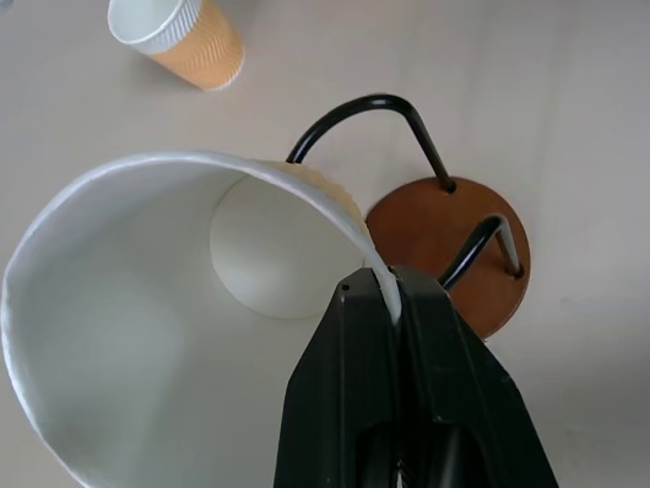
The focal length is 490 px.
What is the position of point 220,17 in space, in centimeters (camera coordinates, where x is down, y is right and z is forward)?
(-16.2, -7.5, 34.2)

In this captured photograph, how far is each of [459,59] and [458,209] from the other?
0.10 m

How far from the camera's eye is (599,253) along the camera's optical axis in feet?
0.82

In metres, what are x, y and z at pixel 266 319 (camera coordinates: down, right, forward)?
(0.025, -0.020, 0.163)

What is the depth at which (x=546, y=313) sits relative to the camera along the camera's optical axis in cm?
25.3

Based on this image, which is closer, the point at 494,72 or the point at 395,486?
the point at 395,486

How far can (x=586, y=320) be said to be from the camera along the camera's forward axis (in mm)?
245

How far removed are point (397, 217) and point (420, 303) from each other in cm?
21.6

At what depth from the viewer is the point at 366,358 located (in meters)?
0.07

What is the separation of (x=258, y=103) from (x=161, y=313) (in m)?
0.26

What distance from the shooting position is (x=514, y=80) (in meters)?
0.28

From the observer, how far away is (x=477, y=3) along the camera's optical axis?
1.001 feet

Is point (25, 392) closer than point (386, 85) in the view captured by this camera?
Yes

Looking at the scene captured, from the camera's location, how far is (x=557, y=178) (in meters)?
0.26

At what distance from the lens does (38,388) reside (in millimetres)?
88

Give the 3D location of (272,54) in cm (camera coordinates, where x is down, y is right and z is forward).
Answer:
(-14.3, -3.9, 36.3)

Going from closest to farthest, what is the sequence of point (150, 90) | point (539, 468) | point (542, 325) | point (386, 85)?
point (539, 468) < point (542, 325) < point (386, 85) < point (150, 90)

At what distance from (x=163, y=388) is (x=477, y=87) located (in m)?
0.26

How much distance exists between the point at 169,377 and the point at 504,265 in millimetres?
192

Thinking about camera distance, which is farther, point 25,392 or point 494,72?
point 494,72

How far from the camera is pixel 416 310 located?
73mm

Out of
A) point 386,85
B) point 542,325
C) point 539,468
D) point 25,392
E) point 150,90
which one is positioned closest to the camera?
point 539,468
